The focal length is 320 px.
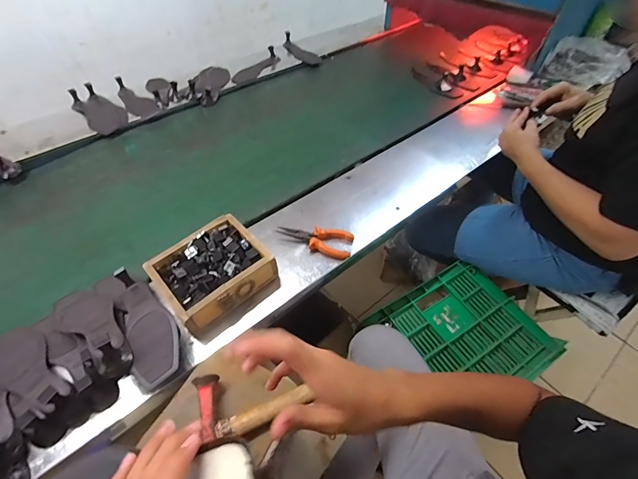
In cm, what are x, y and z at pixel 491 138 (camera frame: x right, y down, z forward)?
(52.2, -30.5, 98.2)

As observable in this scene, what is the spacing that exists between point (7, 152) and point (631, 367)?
2199 mm

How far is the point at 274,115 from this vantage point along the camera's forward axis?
42.85 inches

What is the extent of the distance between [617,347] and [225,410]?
1.563 metres

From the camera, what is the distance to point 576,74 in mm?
1069

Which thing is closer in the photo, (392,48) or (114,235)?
(114,235)

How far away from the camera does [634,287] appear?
72.0 cm

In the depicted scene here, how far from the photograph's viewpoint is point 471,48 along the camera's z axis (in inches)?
51.95

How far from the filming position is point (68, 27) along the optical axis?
1464mm

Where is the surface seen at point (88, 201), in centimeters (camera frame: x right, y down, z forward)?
(-54.8, -9.0, 77.1)

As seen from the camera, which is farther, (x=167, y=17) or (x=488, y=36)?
(x=167, y=17)

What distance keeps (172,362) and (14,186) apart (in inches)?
28.70

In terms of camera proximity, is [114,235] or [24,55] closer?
[114,235]

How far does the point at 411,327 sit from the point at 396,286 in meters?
0.712

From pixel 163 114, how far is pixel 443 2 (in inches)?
42.63

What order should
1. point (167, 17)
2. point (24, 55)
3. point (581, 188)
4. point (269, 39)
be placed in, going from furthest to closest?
1. point (269, 39)
2. point (167, 17)
3. point (24, 55)
4. point (581, 188)

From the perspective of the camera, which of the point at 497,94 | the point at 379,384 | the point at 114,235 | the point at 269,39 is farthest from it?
the point at 269,39

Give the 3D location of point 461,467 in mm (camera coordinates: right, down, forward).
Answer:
(227, 361, 514)

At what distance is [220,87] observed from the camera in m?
1.097

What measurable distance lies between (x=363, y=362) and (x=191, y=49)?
74.90 inches

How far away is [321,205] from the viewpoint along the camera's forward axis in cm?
72.9

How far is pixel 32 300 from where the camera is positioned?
2.003 ft

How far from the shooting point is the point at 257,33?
77.25 inches
